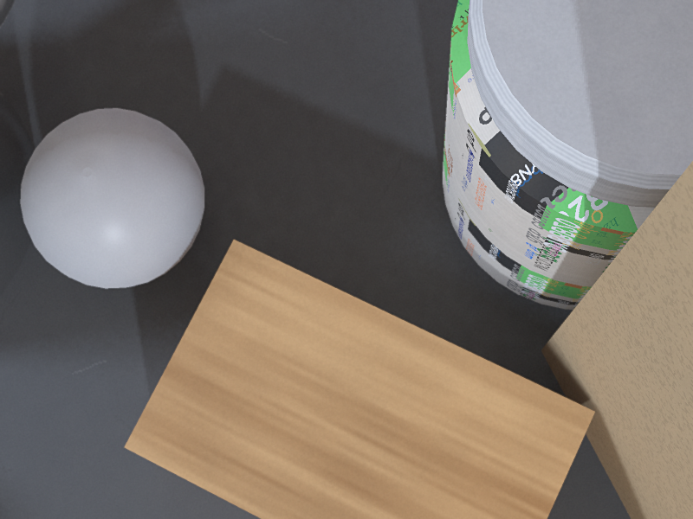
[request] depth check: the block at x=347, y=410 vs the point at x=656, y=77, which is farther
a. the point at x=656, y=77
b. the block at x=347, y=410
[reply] b
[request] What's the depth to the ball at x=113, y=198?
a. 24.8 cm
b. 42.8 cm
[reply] a
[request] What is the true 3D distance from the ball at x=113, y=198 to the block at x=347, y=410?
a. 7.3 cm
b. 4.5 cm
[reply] a
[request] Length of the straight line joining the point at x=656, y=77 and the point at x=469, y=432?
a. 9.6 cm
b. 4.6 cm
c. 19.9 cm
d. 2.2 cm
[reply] a
